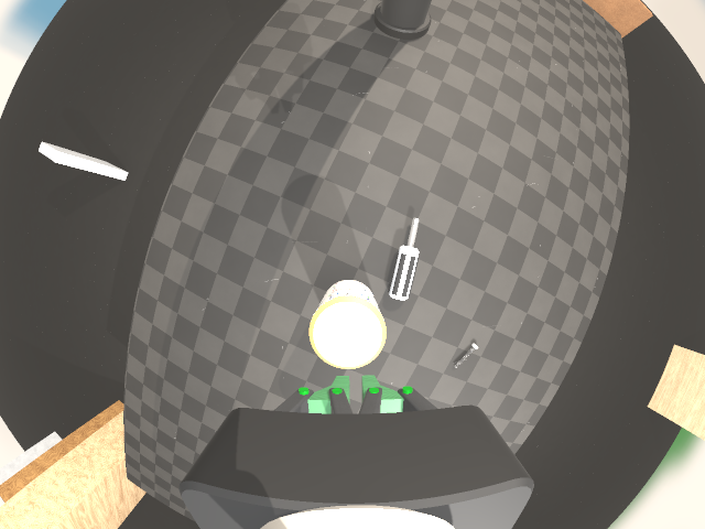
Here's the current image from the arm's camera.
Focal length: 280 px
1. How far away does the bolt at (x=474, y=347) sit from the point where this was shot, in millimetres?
About 345 mm
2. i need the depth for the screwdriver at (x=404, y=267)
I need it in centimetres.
About 32.0 cm
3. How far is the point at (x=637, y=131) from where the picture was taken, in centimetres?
About 95.8 cm
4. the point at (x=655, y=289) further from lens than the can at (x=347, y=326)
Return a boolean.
True
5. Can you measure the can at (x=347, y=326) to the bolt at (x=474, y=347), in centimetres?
About 21.8 cm
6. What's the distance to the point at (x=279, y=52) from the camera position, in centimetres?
About 32.4 cm
